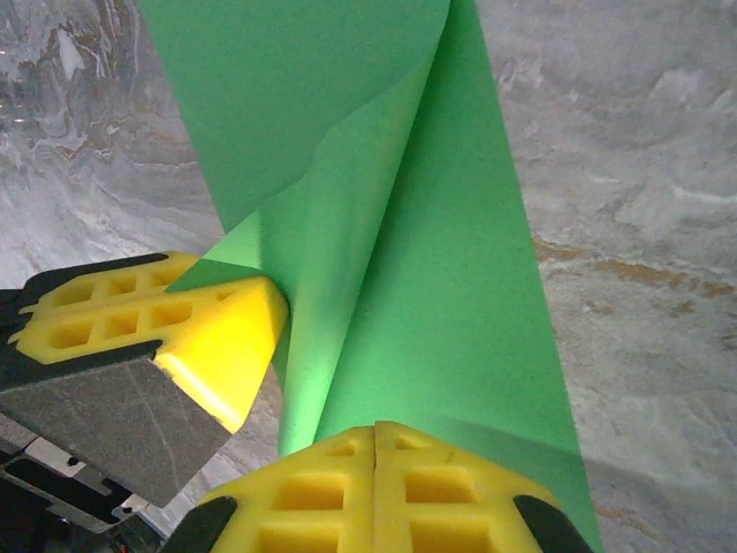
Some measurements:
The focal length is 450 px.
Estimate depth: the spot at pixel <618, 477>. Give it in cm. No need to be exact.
Approx. 9 cm.

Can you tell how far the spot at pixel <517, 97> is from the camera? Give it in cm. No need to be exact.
Approx. 8 cm.

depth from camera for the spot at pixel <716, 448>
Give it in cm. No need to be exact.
Approx. 7 cm.

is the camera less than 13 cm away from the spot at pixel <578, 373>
Yep.

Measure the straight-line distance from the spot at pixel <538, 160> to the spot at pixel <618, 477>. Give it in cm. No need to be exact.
Approx. 6 cm.

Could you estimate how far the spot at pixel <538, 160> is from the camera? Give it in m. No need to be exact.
Approx. 0.08 m.

